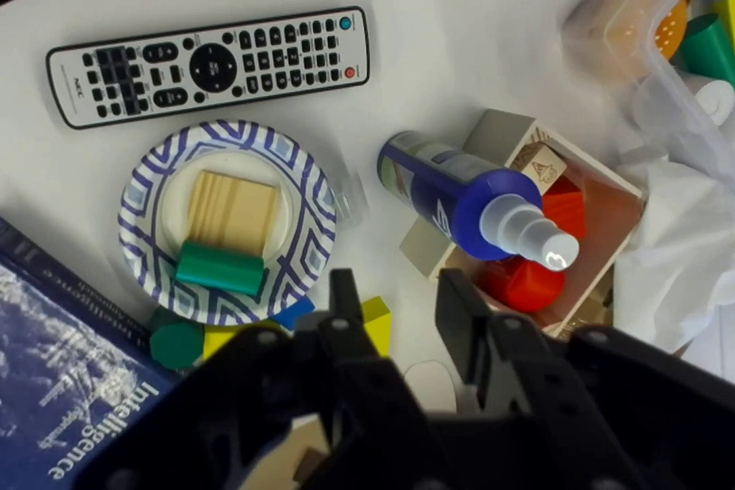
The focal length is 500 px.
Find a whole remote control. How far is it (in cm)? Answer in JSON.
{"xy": [208, 67], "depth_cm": 32.3}
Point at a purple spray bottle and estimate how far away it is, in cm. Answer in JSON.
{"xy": [443, 183], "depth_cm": 28.1}
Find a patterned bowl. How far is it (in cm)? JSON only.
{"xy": [308, 263], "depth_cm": 37.5}
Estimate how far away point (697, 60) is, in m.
0.381
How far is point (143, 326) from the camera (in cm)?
39.9
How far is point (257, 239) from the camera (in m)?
0.384
